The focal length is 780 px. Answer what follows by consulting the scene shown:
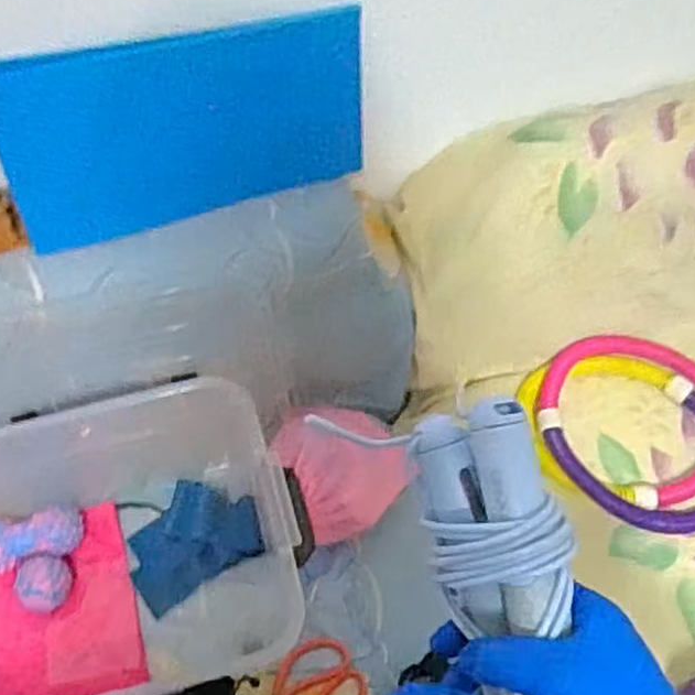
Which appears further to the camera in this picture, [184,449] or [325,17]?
[184,449]

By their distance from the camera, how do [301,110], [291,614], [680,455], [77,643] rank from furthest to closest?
[680,455]
[77,643]
[301,110]
[291,614]

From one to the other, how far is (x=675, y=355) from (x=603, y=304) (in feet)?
0.530

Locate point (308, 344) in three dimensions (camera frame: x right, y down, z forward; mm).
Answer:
(-51, -4, 1009)

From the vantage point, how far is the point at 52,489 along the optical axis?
1.018 metres

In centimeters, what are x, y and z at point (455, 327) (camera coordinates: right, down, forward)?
(14.7, -2.6, 108.6)

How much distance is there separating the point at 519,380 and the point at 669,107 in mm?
405

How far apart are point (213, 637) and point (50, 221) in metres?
0.545

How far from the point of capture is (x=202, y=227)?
902 millimetres

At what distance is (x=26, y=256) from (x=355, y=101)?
40.6cm

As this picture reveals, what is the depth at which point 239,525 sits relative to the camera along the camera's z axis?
3.329 ft

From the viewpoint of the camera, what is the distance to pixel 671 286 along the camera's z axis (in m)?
1.104

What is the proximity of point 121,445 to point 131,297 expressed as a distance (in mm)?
220

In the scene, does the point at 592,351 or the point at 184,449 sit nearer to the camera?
the point at 184,449

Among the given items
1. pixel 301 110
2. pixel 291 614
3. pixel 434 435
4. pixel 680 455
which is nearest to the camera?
pixel 434 435

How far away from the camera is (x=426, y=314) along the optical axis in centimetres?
106.2

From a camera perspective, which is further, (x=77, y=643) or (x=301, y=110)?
(x=77, y=643)

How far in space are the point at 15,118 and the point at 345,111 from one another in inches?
13.63

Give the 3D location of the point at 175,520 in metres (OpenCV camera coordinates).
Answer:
(-0.231, 0.233, 1.026)

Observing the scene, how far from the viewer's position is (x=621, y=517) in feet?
3.539

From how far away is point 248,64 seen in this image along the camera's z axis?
0.844 m

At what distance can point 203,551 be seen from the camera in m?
1.012

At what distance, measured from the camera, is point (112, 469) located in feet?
3.380
